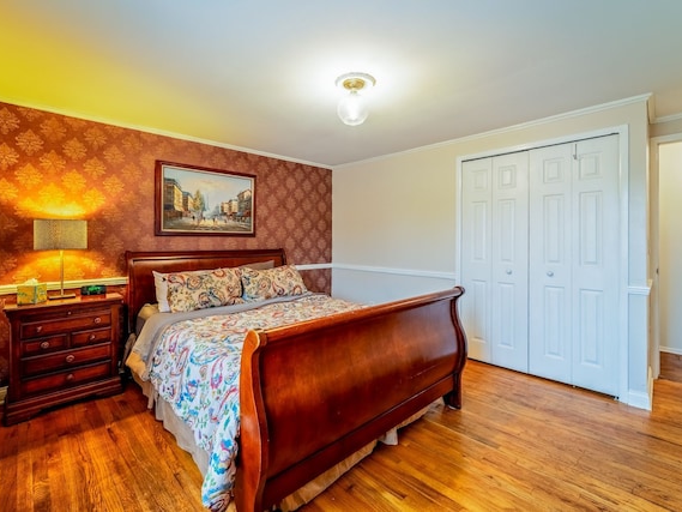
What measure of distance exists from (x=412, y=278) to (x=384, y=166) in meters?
1.43

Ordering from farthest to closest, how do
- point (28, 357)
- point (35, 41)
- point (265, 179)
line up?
1. point (265, 179)
2. point (28, 357)
3. point (35, 41)

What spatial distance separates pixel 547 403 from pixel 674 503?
1007mm

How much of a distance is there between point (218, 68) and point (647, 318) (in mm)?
3550

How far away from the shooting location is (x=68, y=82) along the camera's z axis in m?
2.34

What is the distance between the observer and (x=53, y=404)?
2.49 meters

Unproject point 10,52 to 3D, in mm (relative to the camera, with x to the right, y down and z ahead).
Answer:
(-1895, -1167, 1982)

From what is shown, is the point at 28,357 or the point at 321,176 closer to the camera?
the point at 28,357

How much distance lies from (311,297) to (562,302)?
7.45 ft

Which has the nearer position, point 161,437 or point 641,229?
point 161,437

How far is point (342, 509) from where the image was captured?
5.56ft

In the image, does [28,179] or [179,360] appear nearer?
[179,360]

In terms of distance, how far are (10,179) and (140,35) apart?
1.75 metres

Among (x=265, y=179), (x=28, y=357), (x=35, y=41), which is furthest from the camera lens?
(x=265, y=179)

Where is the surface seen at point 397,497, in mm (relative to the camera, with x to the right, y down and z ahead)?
(279, 1202, 1767)

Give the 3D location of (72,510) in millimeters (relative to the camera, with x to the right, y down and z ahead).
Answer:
(-1260, 1191, 1630)

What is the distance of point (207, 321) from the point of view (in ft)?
8.52

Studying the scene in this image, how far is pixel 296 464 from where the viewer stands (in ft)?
5.27

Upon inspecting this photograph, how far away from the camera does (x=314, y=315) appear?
9.23ft

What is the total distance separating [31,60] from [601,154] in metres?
4.02

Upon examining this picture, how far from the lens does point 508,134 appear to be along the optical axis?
3.36 meters

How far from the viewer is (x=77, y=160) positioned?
2.91 meters

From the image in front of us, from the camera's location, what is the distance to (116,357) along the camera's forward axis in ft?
9.19
